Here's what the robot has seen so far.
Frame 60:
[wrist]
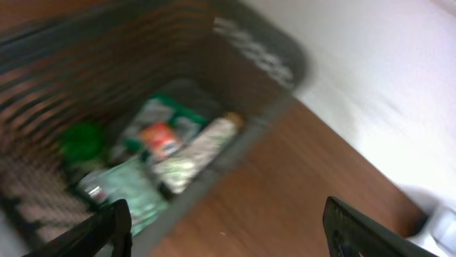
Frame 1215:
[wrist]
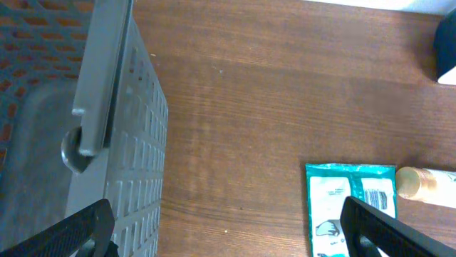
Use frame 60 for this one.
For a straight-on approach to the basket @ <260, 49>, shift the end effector 55 mm right and 17 mm up.
